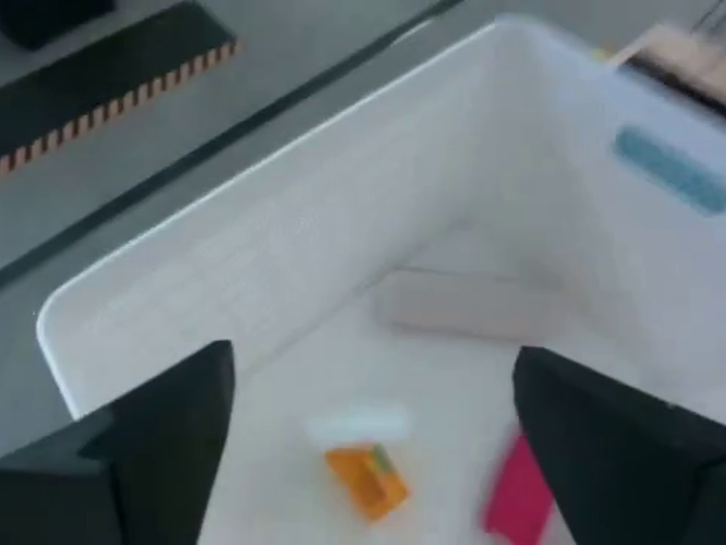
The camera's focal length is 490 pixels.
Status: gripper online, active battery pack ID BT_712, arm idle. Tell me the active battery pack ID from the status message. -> The active battery pack ID is BT_712.
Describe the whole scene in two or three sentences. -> Two dark gripper fingers reach over a white bin that sits on a grey surface. A few small items lie spread out on the bin's floor, and the image is rather blurry. Outside the bin, a dark object with a striped edge is partly in view.
What advance is still needed to bring the fingertips level with the flat beige pack at (462, 303)? -> Estimated 32.9 centimetres.
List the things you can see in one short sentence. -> I can see a white bin, a flat pale beige item, a small orange item, a whitish item, a bright pink item and two dark gripper fingers.
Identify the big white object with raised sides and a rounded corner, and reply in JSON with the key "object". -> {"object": "plastic bin"}
